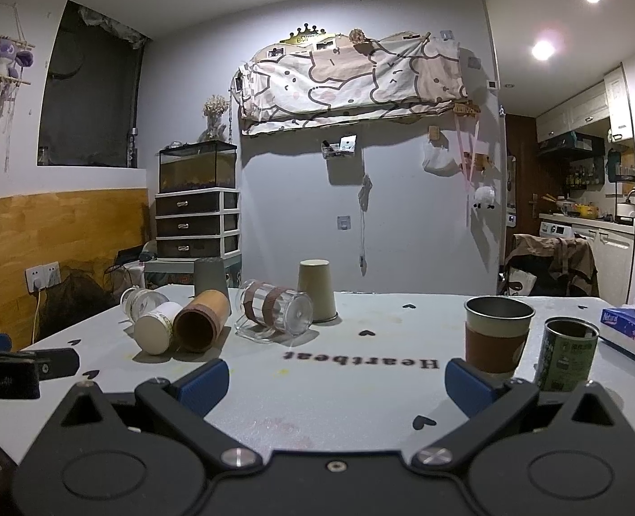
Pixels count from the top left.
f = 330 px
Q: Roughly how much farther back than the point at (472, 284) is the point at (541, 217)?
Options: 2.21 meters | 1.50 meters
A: 1.50 meters
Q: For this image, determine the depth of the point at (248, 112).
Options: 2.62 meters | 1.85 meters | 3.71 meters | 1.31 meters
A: 1.31 meters
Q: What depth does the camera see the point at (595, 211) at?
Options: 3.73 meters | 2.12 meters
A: 2.12 meters
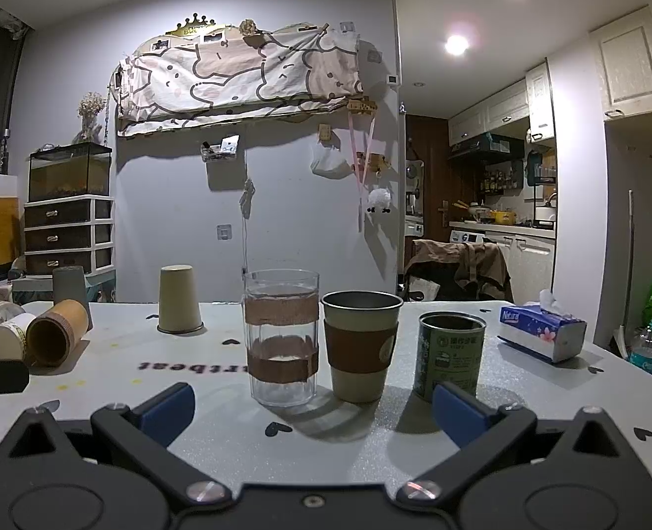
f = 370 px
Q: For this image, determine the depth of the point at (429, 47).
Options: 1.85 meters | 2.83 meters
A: 1.85 meters
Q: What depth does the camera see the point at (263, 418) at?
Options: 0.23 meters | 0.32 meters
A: 0.32 meters
